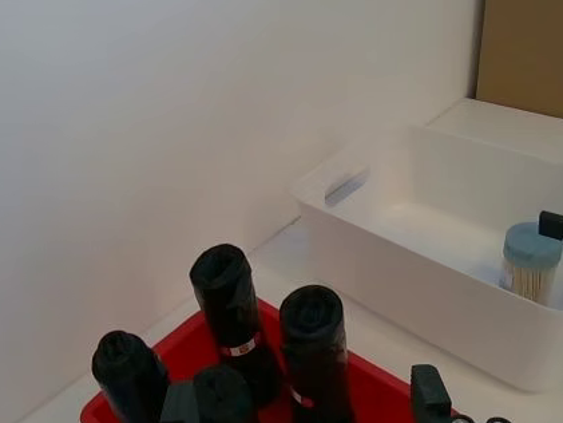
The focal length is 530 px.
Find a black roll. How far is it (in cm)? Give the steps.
Pixel: (310, 311)
Edges: (291, 391), (348, 383)
Apparent span = sqrt((348 - 291)^2 + (391 - 383)^2) = 58 px
Actual span ≈ 3.9 cm
Distance from the camera = focal length * actual span / apparent span = 530 * 3.9 / 58 = 35.6 cm
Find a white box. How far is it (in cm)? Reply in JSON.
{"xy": [408, 212], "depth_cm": 65.7}
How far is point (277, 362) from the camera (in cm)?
45.5
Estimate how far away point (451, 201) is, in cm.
62.1
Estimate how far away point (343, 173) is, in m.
0.59
